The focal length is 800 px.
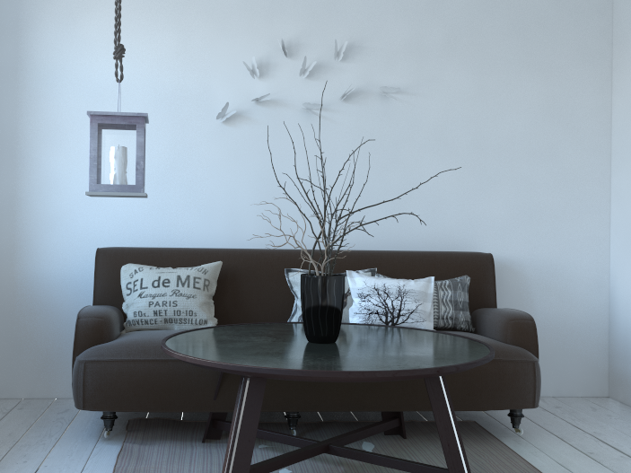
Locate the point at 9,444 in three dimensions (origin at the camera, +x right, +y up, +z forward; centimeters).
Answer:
(-132, -90, 340)

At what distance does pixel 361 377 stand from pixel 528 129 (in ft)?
8.46

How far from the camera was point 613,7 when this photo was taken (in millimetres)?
4683

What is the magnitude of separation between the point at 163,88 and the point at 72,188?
748 millimetres

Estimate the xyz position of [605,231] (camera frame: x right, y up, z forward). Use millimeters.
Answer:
(1681, 33, 4700)

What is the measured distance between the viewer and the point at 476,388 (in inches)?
141

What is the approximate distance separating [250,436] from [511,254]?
7.88 feet

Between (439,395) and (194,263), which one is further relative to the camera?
(194,263)

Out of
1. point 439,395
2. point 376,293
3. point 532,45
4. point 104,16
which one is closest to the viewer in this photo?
point 439,395

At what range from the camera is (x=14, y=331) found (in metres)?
4.27

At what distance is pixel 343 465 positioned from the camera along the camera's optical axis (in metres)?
3.21

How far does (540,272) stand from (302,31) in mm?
1941

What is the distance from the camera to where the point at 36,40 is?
4.27m

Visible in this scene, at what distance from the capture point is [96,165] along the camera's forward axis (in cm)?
299

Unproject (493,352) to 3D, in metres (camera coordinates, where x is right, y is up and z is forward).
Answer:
(0.66, -0.43, 3.01)

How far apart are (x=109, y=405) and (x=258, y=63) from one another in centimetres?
206

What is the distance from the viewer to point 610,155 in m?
4.70

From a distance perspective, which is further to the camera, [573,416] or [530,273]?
[530,273]

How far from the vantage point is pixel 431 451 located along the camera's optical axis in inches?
136

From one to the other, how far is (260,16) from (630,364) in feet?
9.23

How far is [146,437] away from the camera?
3520mm

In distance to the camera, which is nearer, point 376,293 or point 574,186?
point 376,293

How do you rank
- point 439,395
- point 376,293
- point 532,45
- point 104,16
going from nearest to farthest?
point 439,395 < point 376,293 < point 104,16 < point 532,45
